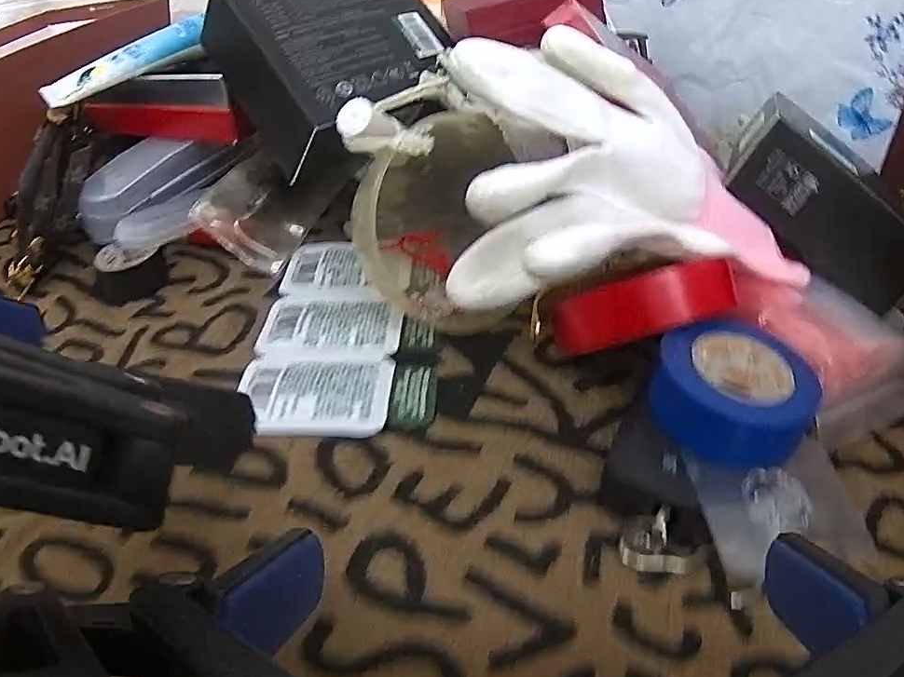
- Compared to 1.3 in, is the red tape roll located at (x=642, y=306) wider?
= No.
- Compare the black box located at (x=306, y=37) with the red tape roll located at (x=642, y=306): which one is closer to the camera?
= red tape roll
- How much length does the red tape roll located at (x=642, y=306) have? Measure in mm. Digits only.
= 68
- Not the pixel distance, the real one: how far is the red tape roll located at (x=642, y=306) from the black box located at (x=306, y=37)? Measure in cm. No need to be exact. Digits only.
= 19
